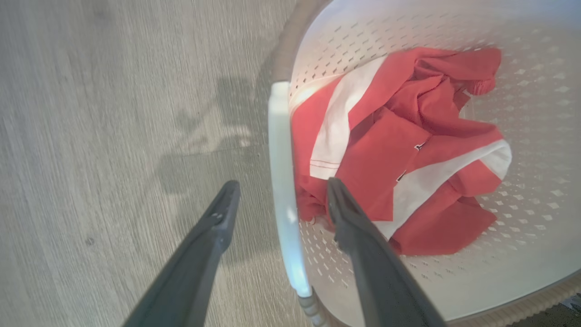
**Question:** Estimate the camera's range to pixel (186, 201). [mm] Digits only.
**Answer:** 263

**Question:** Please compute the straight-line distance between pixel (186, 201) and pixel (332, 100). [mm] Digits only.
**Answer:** 202

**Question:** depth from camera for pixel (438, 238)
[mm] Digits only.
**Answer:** 220

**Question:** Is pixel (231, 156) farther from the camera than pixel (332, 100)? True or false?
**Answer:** true

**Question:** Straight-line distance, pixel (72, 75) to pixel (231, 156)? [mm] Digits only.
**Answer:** 194

